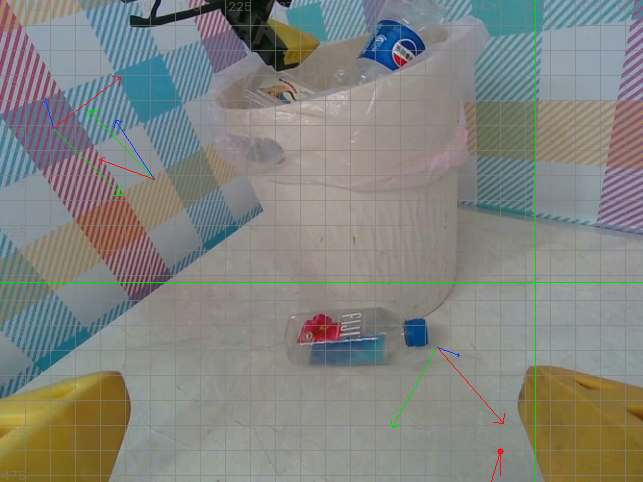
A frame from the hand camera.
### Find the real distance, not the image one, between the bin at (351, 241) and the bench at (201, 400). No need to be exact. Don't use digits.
Two hundred seventy-one millimetres

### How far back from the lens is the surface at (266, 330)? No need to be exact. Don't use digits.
Five hundred forty-five millimetres

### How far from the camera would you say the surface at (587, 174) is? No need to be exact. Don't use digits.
Five hundred forty-two millimetres

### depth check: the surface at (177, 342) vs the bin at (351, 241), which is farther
The surface at (177, 342)

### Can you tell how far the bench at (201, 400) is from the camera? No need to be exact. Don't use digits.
Four hundred seventy-six millimetres

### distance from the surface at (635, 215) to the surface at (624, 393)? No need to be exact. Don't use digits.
Five hundred ninety-two millimetres

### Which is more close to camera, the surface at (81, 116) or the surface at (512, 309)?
The surface at (512, 309)

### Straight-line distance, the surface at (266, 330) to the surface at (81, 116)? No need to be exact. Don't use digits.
Four hundred forty millimetres

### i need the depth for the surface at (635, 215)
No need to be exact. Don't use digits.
Five hundred thirty millimetres

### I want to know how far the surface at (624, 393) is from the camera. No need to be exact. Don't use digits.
Seventy-four millimetres

